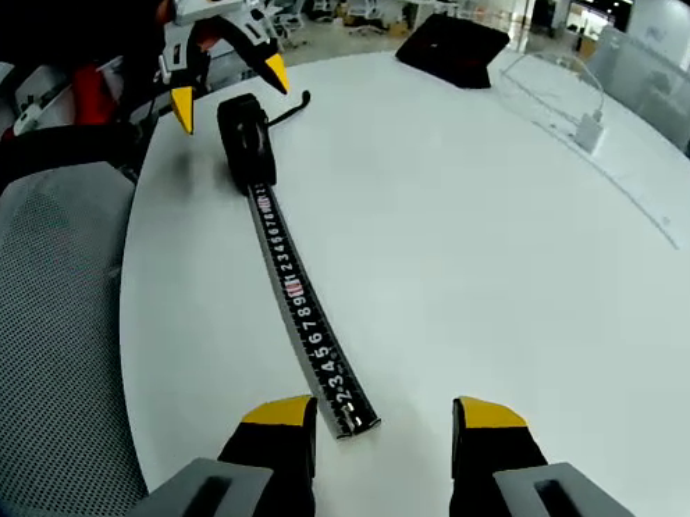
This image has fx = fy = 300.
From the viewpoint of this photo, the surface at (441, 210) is 0.241 m away.
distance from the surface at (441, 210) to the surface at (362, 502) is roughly 0.226 m
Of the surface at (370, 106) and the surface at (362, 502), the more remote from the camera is the surface at (370, 106).
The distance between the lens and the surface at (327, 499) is 0.124 m.
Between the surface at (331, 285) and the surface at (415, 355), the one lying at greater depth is the surface at (331, 285).
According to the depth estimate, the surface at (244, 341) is 0.189 m from the camera.
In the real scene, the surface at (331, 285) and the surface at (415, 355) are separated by 0.075 m, point to point.
